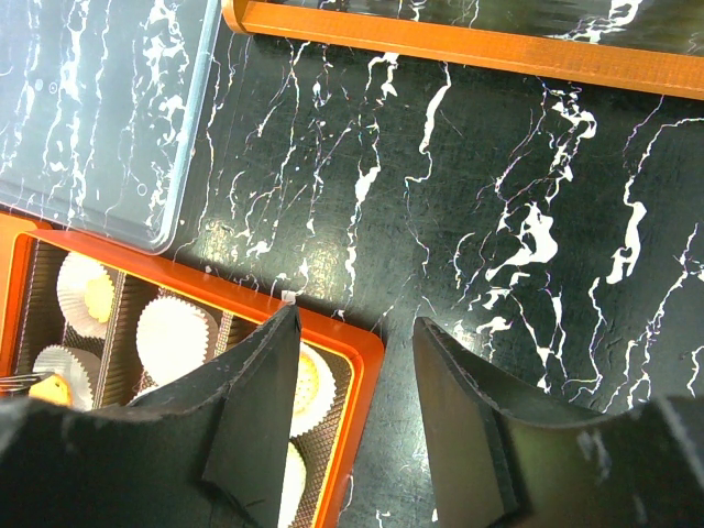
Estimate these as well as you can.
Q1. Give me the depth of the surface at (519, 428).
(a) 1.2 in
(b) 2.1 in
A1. b

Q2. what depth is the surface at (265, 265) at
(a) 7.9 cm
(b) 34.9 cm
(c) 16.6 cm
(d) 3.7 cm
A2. b

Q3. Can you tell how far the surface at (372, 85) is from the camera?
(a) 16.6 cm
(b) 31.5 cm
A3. b

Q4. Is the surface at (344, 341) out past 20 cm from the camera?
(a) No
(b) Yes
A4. b

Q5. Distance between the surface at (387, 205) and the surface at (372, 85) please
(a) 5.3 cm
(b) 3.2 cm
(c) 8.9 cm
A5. c

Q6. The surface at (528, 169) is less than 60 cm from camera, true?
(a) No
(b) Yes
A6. b

